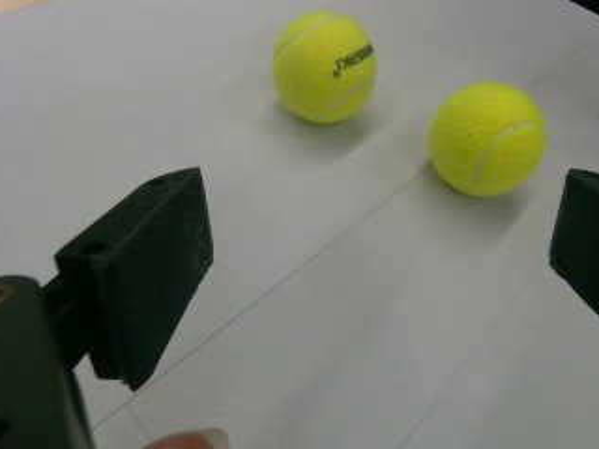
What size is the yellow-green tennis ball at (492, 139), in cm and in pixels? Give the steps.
True size ≈ 6.3 cm
Edge pixels: (429, 139), (545, 139)
Size in the image = 545 - 429 = 116 px
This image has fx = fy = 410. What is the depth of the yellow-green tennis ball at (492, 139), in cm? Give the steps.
Distance = focal length × true size / size in the image = 410 × 6.3 / 116 = 22.3 cm
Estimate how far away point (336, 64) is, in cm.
22.9
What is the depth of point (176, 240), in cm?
8.3
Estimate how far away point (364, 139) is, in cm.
27.1
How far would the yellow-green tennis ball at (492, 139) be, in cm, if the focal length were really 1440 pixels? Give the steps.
Distance = focal length × true size / size in the image = 1440 × 6.3 / 116 = 78.2 cm
